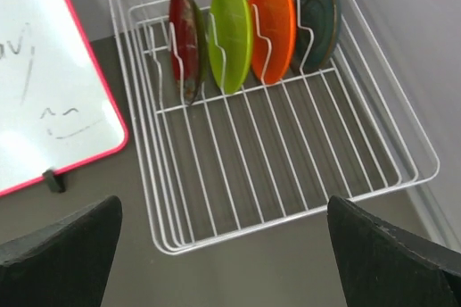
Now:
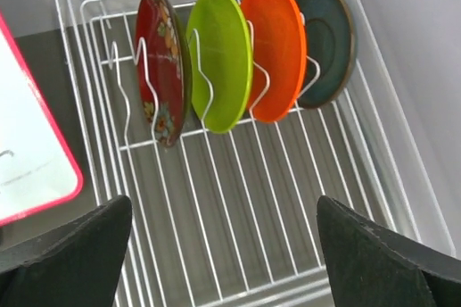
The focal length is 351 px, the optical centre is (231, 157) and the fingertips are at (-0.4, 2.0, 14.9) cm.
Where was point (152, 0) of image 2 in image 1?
out of view
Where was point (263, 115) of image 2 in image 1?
[270, 76]
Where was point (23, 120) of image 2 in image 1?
[85, 84]
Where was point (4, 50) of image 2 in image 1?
[75, 32]
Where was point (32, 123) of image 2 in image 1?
[91, 87]
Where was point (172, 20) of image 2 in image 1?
[191, 4]
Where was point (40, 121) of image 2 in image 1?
[97, 85]
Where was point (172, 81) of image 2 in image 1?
[195, 57]
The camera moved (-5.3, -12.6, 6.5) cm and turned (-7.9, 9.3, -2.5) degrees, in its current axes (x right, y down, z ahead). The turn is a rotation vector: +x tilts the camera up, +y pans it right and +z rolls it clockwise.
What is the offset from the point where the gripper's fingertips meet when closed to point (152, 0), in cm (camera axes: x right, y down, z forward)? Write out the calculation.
Same point in image 1: out of view, so can't triangulate
Depth ≈ 33.7 cm
Right of the camera ≈ -7.7 cm
Down from the camera ≈ -15.2 cm
Offset = (right, down, depth) − fingertips = (-7.7, -15.2, 33.7) − (-0.4, 2.0, 14.9) = (-7.3, -17.2, 18.8) cm
Between the fingers? no
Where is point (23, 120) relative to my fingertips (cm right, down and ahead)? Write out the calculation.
Same point in image 1: (85, 84)
Lens distortion: small
With the camera's turn undone = (85, 84) rotated by (7.9, -9.3, 2.5) degrees = (9, 14)
Shift in y = 14 − 120 = -106 px
Pixels from centre = 14 − 157 = -143 px
Depth = (focal length × move down − pixels from centre × move ahead) / shift = (351 × (-12.6) − (-143) × 6.5) / (-106) = (-4422.6 − (-929.5)) / (-106) = -3493.1 / (-106) = 33.0 cm
Right of the camera ≈ -19.9 cm
Down from the camera ≈ -3.5 cm
Offset = (right, down, depth) − fingertips = (-19.9, -3.5, 33.0) − (-0.4, 2.0, 14.9) = (-19.5, -5.5, 18.1) cm
Between the fingers? no
